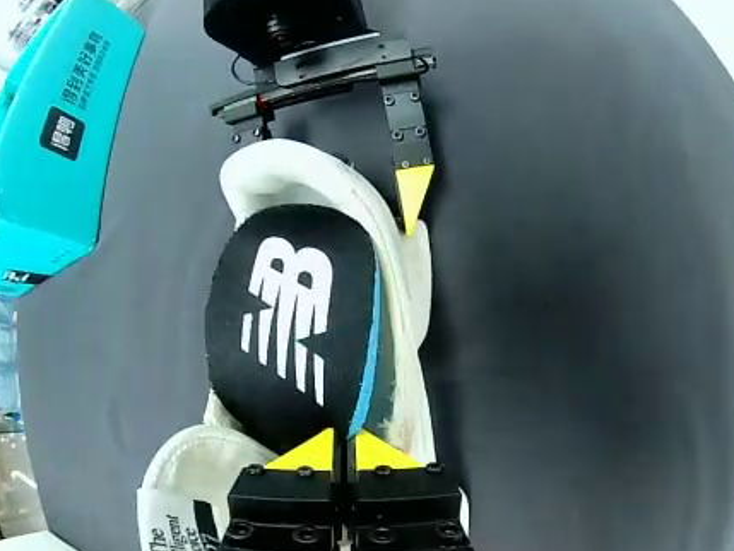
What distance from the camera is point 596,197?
19.3cm

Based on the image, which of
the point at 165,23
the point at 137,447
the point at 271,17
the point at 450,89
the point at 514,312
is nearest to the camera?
the point at 271,17

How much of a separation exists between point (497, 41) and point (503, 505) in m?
0.33

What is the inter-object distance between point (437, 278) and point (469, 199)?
2.12 inches

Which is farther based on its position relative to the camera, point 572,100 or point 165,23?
point 165,23

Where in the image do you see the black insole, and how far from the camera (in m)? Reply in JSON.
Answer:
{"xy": [290, 320], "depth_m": 0.122}

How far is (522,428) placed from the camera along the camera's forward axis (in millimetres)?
182

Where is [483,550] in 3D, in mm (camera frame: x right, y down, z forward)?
(76, 170, 170)

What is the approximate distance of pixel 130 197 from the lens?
312 millimetres

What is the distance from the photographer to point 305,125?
261 millimetres

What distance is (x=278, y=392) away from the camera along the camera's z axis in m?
0.12

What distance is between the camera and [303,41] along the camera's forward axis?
0.536 ft

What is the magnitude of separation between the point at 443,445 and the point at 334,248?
0.14m

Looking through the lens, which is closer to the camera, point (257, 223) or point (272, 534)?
point (272, 534)

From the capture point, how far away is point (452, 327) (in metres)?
0.20

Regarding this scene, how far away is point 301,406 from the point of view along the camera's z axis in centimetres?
11.8

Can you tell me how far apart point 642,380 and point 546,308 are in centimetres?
8.0

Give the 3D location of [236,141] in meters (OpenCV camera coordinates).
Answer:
(-0.077, -0.082, 0.197)
